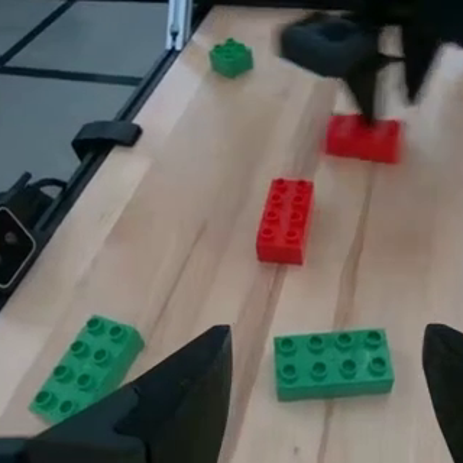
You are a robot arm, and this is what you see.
**Question:** Which fits the blank to make this true, closer to or farther from: 'the green brick at (229, 55) is ___ the camera than the green block at (332, 363)'?
a. farther from
b. closer to
**Answer:** a

**Question:** Suppose a detector swapped the horizontal pixel positions of the green block at (332, 363) and the green brick at (229, 55), with x growing rightward. Would the x-value it gives the green block at (332, 363) be too small or too large?
a. too large
b. too small
**Answer:** b

**Question:** If a lamp at the camera lit two equally pale objects, which would get less light, the green brick at (229, 55) or the green block at (332, 363)?
a. the green block
b. the green brick
**Answer:** b

**Question:** Compared with the green block at (332, 363), does the green brick at (229, 55) have more room between it and the photo's bottom edge?
a. yes
b. no
**Answer:** a

**Question:** Approaching the green block at (332, 363) to sweep it apart from the green brick at (229, 55): come at it from the right or left, in camera terms?
a. right
b. left
**Answer:** b

